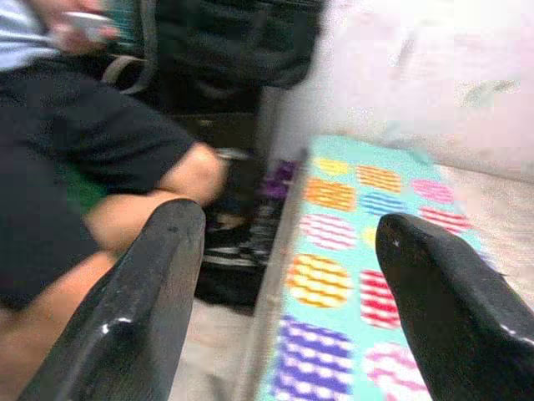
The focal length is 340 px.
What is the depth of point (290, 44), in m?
0.864
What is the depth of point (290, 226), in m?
0.788
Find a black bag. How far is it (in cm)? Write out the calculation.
Position in the image: (247, 43)
Opposite edges: (158, 44), (314, 44)
Size in pixels = 314 - 158 = 156 px
True size ≈ 40.7 cm
Distance = focal length * true size / size in pixels = 340 * 40.7 / 156 = 88.7 cm
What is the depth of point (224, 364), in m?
0.894
